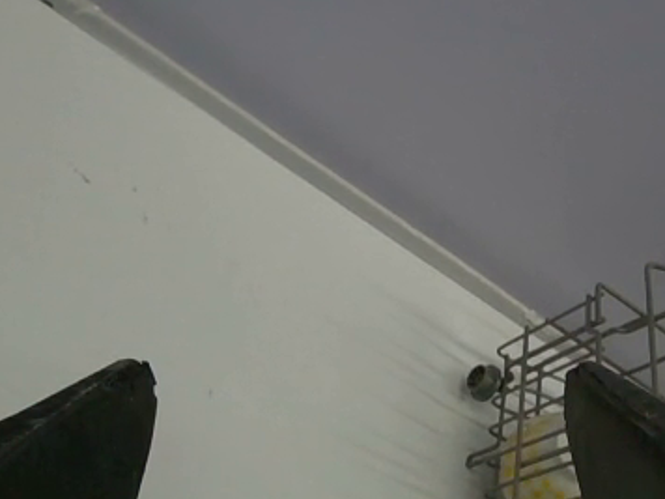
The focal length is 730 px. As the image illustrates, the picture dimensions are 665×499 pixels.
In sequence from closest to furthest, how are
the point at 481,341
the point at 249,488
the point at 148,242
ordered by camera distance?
1. the point at 249,488
2. the point at 148,242
3. the point at 481,341

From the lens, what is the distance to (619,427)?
0.11 meters

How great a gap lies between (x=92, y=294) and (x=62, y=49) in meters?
0.22

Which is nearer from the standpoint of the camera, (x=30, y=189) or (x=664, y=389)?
(x=30, y=189)

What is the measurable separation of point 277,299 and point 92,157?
7.03 inches

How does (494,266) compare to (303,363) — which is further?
(494,266)

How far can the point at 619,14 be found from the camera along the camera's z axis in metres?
0.55

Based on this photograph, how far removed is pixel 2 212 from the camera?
51.3 centimetres

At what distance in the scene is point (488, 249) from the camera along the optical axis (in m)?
0.75

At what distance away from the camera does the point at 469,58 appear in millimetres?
604

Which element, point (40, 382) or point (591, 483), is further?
point (40, 382)

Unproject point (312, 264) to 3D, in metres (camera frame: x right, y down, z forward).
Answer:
(-0.016, 0.014, 0.644)

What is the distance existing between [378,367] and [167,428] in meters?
0.20

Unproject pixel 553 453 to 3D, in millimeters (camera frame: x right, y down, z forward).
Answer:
(171, 158, 546)

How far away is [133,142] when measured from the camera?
1.983ft

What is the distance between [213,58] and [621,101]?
35.4 cm

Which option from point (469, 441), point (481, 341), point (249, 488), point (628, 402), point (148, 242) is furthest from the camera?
point (481, 341)

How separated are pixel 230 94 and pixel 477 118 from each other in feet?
0.74

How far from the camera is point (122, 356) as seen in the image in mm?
506

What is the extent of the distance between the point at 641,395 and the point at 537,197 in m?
0.59

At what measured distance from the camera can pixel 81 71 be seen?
61.3cm

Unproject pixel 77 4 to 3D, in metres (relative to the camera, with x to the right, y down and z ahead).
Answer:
(-0.216, -0.207, 0.652)

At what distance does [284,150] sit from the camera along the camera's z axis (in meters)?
0.70
